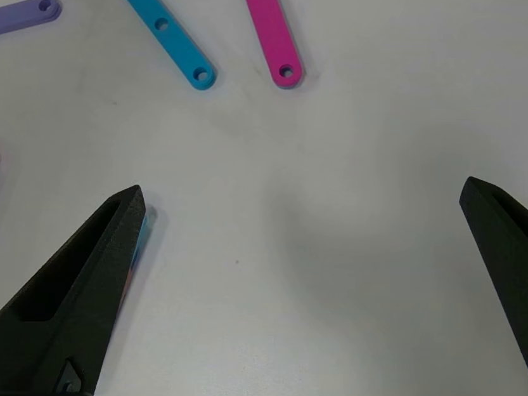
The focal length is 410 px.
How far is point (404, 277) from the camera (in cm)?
23.8
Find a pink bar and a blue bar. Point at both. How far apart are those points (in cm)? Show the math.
Pink bar: at (270, 31), depth ≈ 26.8 cm
Blue bar: at (166, 31), depth ≈ 28.4 cm
Difference in the image plane ≈ 7.3 cm
Depth difference = 28.4 − 26.8 = 1.6 cm
Total distance = √(difference in the image plane² + depth difference²) = √(7.3² + 1.6²) = 7.5 cm
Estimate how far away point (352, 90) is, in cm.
26.6
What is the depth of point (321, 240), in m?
0.25
